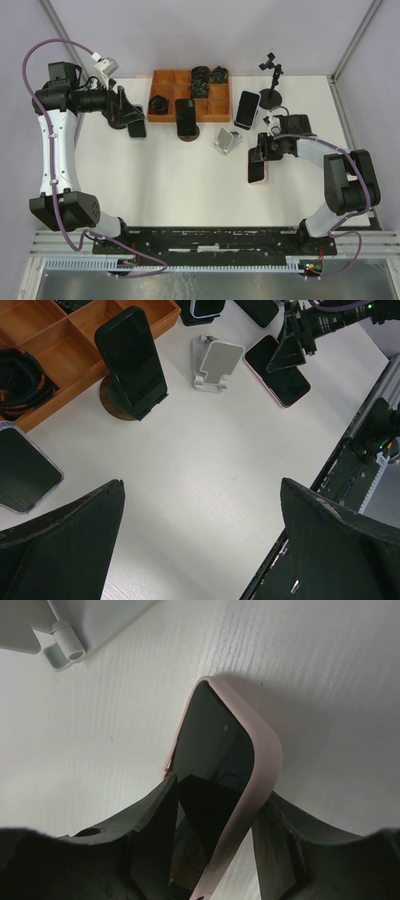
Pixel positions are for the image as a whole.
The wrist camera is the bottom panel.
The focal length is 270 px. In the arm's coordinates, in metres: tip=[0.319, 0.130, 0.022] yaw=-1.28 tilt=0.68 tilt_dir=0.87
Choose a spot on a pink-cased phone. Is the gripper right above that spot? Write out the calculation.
Pink-cased phone: at (227, 762)
Going straight down, the gripper lands at: (212, 781)
Offset right in the picture ≈ 0.020 m
Offset up in the picture ≈ 0.024 m
Picture right, in the arm's axes = (cos(yaw), sin(yaw)) = (cos(-1.28), sin(-1.28)) = (0.287, -0.958)
Picture up, in the arm's axes = (-sin(yaw), cos(yaw)) = (0.958, 0.287)
Move = offset right · picture right + offset up · picture up = 0.020 · (0.287, -0.958) + 0.024 · (0.958, 0.287) = (0.029, -0.012) m
New position = tip + move = (0.319, 0.130) + (0.029, -0.012) = (0.348, 0.118) m
Length of the move = √(0.029² + (-0.012)²) = 0.031 m
Lined up (within 0.02 m)? 0.031 ≥ 0.02, so no
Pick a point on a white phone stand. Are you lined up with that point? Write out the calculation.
White phone stand: at (27, 625)
Going straight down, the gripper lands at: (212, 781)
Offset right in the picture ≈ -0.093 m
Offset up in the picture ≈ 0.081 m
Picture right, in the arm's axes = (cos(yaw), sin(yaw)) = (cos(-1.28), sin(-1.28)) = (0.287, -0.958)
Picture up, in the arm's axes = (-sin(yaw), cos(yaw)) = (0.958, 0.287)
Move = offset right · picture right + offset up · picture up = -0.093 · (0.287, -0.958) + 0.081 · (0.958, 0.287) = (0.051, 0.112) m
New position = tip + move = (0.319, 0.130) + (0.051, 0.112) = (0.370, 0.242) m
Length of the move = √(0.051² + 0.112²) = 0.123 m
Lined up (within 0.02 m)? 0.123 ≥ 0.02, so no
